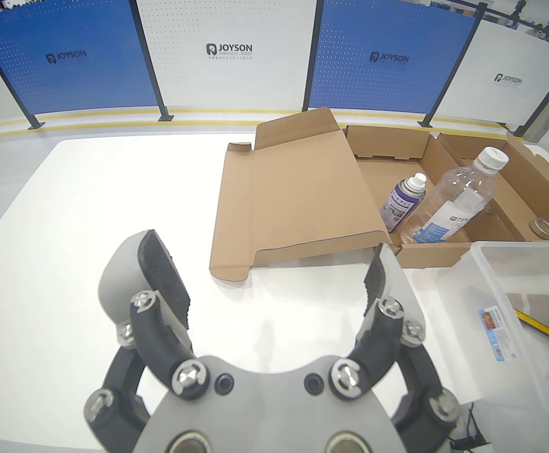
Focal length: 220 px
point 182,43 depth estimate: 1.73 m
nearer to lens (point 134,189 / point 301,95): Point 134,189
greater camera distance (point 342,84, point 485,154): Point 342,84
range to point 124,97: 2.02 m
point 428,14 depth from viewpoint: 1.64 m
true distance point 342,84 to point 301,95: 0.40 m
